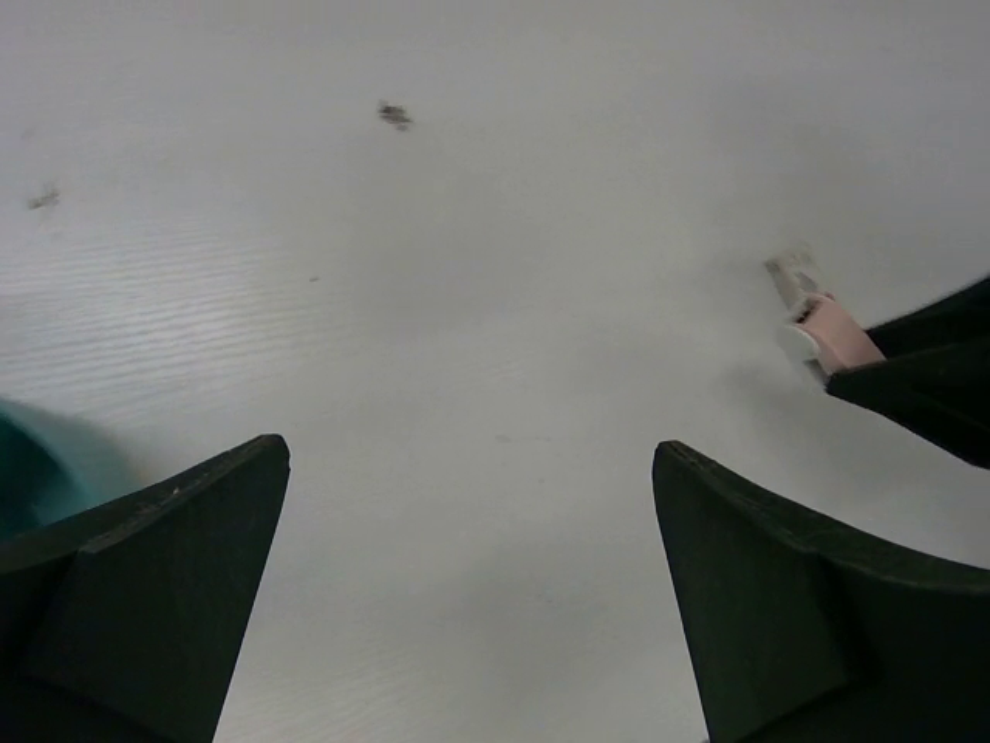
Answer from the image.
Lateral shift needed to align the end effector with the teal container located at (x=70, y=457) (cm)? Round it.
Left 15 cm.
